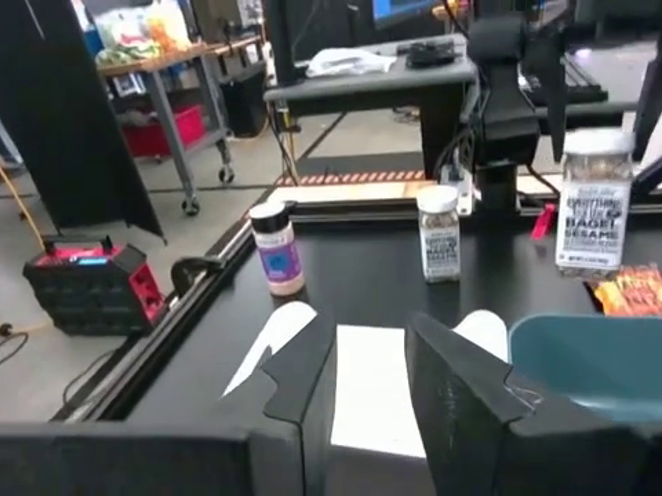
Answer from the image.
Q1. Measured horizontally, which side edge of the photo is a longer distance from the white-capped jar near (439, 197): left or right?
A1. left

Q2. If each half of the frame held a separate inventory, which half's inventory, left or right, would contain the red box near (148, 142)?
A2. left

